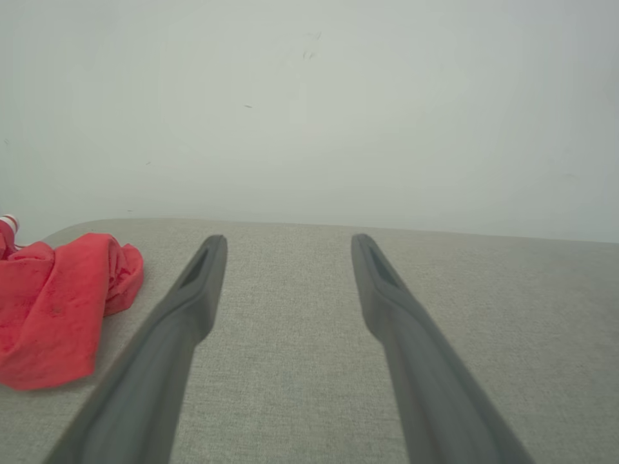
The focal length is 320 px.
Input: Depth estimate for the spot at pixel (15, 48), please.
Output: 20.8 inches
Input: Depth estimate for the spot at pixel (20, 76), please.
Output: 21.7 inches
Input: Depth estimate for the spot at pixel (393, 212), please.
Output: 26.7 inches
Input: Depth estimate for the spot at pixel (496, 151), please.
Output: 24.4 inches
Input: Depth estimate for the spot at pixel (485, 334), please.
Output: 11.8 inches
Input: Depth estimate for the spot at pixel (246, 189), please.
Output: 25.8 inches
